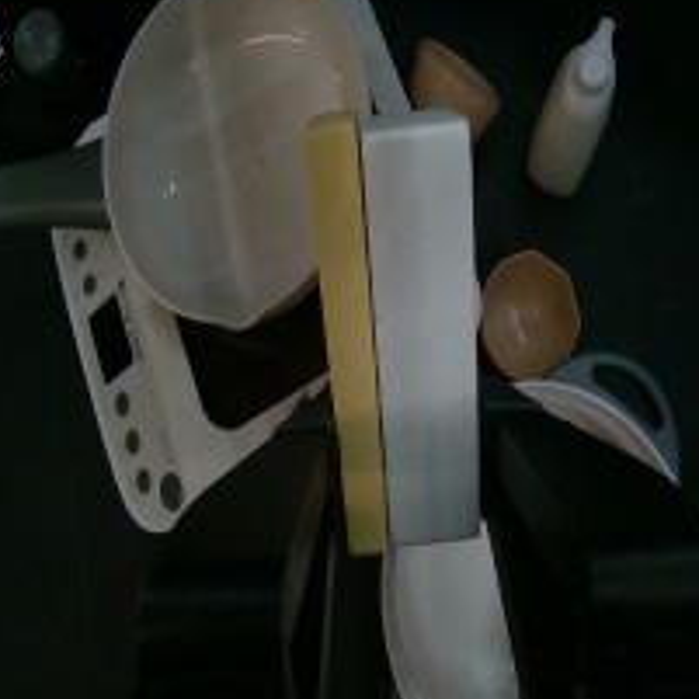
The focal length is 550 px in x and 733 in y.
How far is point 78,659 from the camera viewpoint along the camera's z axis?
274mm

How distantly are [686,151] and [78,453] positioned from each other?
1.089 ft

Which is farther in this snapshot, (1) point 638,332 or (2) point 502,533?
(1) point 638,332

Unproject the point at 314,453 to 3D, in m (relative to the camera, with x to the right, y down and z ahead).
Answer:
(-0.006, 0.014, 0.101)

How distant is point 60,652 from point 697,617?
11.47 inches

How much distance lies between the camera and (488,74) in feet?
0.93

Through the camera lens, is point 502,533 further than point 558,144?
No

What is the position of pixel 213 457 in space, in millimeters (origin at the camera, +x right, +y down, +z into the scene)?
(-59, 35, 243)

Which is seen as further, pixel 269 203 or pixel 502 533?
pixel 269 203

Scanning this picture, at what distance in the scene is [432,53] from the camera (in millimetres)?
263

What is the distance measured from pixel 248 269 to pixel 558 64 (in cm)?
18.0

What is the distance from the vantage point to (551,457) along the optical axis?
0.306 feet

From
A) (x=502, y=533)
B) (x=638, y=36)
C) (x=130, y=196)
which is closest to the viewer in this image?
(x=502, y=533)

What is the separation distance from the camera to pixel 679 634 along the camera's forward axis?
0.07 m

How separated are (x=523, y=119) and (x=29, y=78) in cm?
25.4

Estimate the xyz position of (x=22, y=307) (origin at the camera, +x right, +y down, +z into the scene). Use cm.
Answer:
(-17.6, -1.7, 30.2)

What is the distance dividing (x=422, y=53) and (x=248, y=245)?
0.11 metres

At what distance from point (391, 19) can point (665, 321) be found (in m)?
0.18

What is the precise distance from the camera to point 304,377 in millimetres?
242

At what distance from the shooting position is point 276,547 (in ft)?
0.26

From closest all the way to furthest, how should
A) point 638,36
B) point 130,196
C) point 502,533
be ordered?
point 502,533 < point 130,196 < point 638,36

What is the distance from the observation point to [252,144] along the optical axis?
0.808ft

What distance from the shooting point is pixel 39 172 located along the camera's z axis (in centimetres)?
23.5
